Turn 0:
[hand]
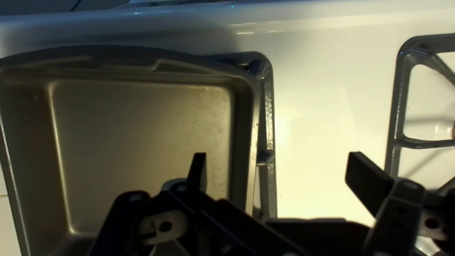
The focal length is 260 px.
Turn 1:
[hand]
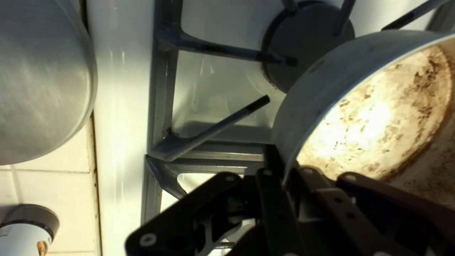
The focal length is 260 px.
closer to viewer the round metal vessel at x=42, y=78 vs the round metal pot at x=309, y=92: the round metal pot
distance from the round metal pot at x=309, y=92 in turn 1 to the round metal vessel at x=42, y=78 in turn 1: 16.4 centimeters
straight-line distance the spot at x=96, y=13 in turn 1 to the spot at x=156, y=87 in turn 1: 6.5 centimeters
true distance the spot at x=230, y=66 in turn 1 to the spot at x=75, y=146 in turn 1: 15.3 centimeters
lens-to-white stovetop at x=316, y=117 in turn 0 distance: 30.4 centimeters
